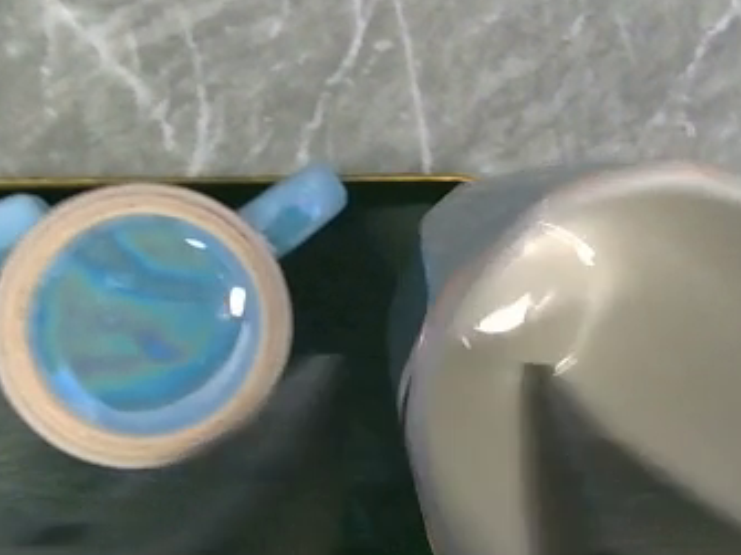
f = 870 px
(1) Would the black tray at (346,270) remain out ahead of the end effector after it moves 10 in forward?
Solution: no
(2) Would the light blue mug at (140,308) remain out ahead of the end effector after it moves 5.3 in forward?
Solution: no
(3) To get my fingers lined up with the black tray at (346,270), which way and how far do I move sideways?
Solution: left by 5.1 cm
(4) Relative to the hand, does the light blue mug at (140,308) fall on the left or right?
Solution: left
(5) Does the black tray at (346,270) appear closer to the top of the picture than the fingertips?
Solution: yes
